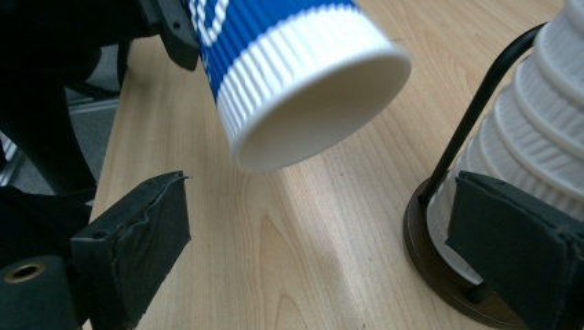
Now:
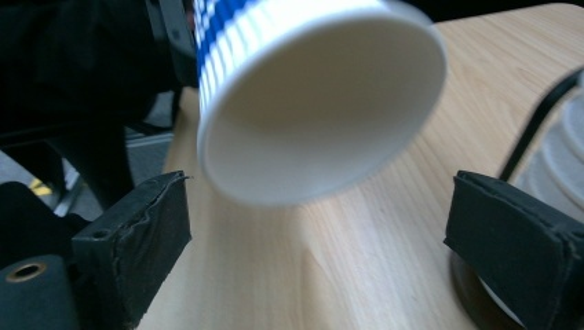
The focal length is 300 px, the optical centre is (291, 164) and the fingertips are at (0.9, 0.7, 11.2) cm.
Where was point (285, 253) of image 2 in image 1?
[243, 220]
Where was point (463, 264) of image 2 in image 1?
[416, 225]
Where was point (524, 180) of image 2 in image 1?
[475, 143]
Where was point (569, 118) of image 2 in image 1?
[520, 79]
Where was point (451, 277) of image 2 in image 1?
[403, 236]
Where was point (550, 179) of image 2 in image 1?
[499, 140]
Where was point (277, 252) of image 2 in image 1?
[235, 219]
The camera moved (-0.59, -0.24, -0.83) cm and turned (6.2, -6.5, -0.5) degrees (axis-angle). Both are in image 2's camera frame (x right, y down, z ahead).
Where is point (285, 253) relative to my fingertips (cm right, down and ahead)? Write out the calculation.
In image 1: (243, 220)
Lens distortion: small
Corrected for the turn = (243, 220) rotated by (-6.2, 6.5, 0.5) degrees = (276, 253)
Disparity in x = 276 - 285 = -9 px, too small to triangulate
Depth ≈ 21.9 cm
Right of the camera = (x - centre x) · depth / focal length = (285 - 291) · 21.9 / 300 = -0.4 cm
Down from the camera = (y - centre y) · depth / focal length = (253 - 164) · 21.9 / 300 = 6.5 cm
Offset = (right, down, depth) - fingertips = (-0.4, 6.5, 21.9) - (0.9, 0.7, 11.2) = (-1.3, 5.8, 10.7) cm
Would the fingertips close on that exact spot? no
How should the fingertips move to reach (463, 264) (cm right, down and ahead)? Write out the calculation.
In image 1: (416, 225)
Lens distortion: small
Corrected for the turn = (416, 225) rotated by (-6.2, 6.5, 0.5) degrees = (462, 266)
Disparity in y = 266 - 264 = 2 px, too small to triangulate
Depth ≈ 18.6 cm
Right of the camera ≈ 10.8 cm
Down from the camera ≈ 6.3 cm
Offset = (right, down, depth) - fingertips = (10.8, 6.3, 18.6) - (0.9, 0.7, 11.2) = (9.9, 5.6, 7.4) cm
Would the fingertips close on that exact spot? no
